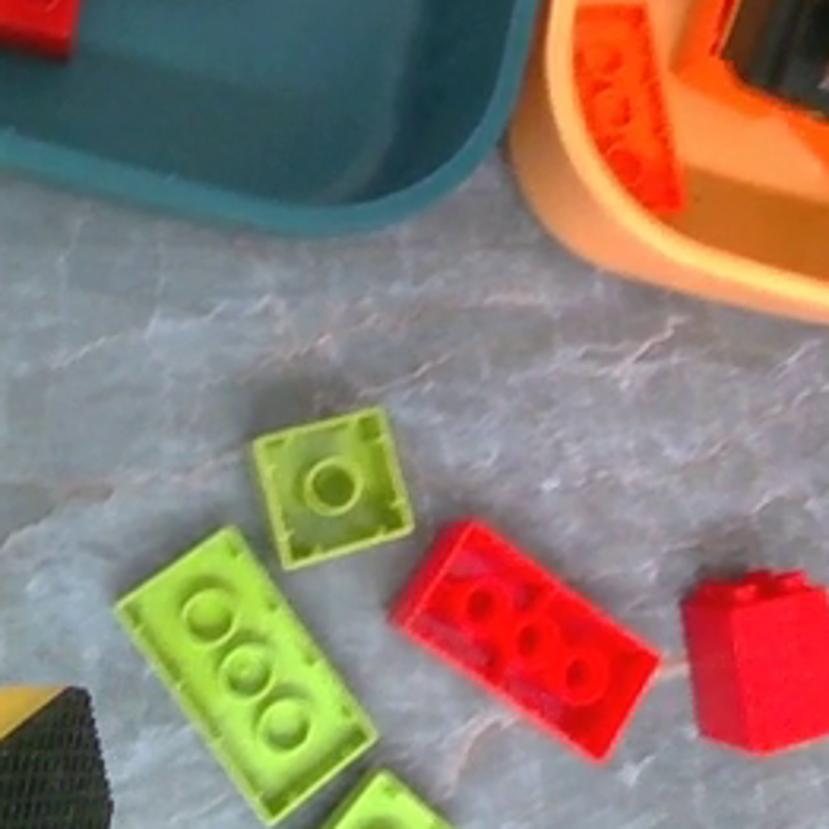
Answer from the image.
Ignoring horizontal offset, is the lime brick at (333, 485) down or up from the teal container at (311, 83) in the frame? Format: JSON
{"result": "down"}
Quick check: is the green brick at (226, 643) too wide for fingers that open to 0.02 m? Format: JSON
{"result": true}
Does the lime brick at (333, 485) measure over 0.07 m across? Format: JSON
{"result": false}
